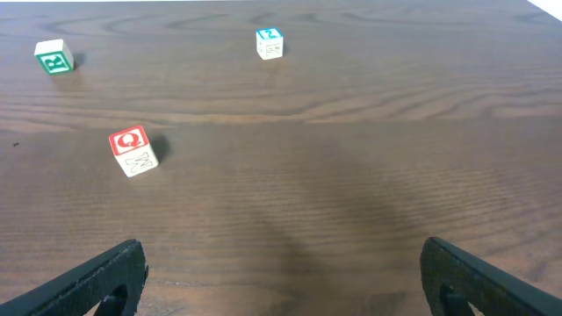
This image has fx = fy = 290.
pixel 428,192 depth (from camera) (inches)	10.3
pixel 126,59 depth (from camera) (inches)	15.6
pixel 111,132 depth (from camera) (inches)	11.9
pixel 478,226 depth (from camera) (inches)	9.4
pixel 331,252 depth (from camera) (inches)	8.8
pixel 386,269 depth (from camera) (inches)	8.4
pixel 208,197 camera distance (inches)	9.9
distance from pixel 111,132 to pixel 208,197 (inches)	5.6
